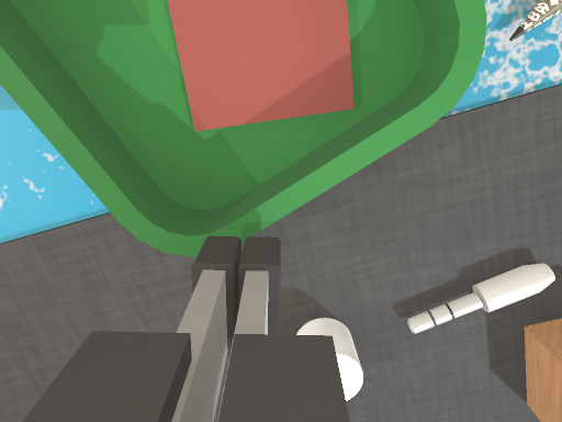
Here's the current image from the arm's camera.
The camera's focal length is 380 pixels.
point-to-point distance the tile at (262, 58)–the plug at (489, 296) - 5 inches
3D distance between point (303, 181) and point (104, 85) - 3 inches
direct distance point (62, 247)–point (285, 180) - 4 inches
